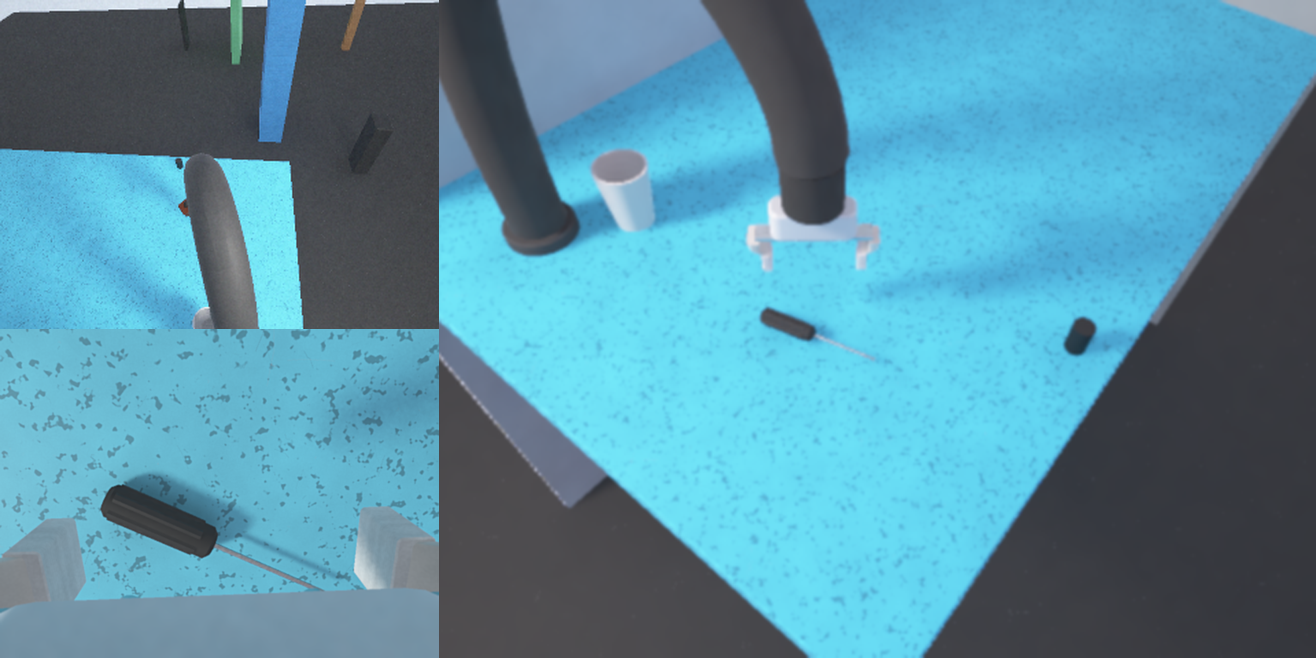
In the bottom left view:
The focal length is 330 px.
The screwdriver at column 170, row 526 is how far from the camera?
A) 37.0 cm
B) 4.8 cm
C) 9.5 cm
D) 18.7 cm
D
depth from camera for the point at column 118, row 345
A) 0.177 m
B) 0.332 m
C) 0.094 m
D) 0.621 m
A
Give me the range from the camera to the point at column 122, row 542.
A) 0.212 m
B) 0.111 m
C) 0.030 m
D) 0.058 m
A
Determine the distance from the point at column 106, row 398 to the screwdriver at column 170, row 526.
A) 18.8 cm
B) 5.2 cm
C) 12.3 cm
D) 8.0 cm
D
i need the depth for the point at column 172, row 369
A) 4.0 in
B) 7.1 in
B
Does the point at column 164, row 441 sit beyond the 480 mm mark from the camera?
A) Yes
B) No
B
